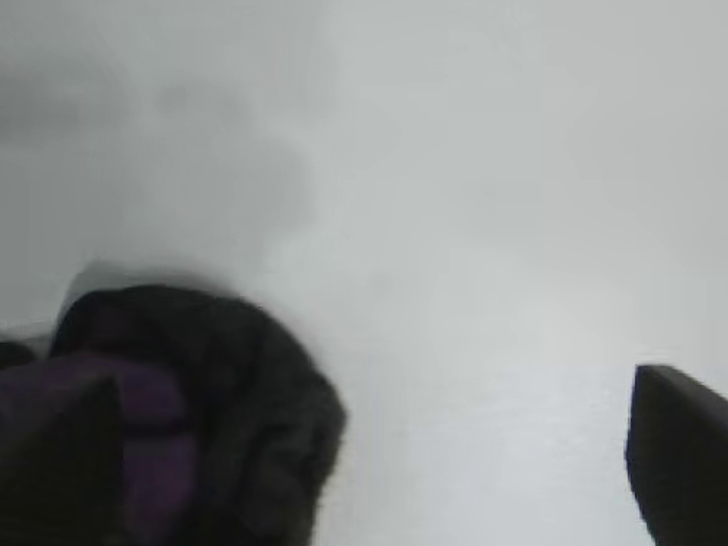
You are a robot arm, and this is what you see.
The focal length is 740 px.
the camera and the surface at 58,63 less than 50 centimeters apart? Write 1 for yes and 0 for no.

1

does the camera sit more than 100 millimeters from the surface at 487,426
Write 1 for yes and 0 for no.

1

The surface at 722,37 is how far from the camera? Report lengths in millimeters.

Its depth is about 288 millimeters.

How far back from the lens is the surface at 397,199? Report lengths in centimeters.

Somewhere near 27.2 centimeters.

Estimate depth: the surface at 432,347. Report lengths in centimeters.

Looks like 27.8 centimeters.

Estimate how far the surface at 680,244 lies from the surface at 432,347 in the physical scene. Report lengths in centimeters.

Looks like 10.6 centimeters.

